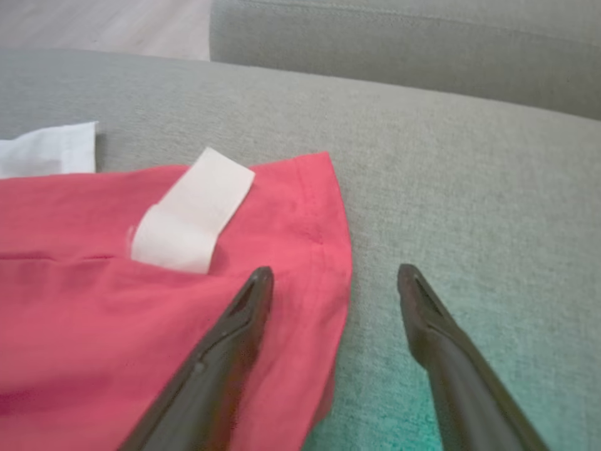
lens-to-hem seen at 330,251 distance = 4.7 inches.
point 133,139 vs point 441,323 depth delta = 4.5 inches.
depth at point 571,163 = 6.0 inches.
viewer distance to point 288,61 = 15.3 inches.
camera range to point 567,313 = 4.2 inches.
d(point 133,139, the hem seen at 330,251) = 5.5 inches.
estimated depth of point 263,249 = 4.8 inches.
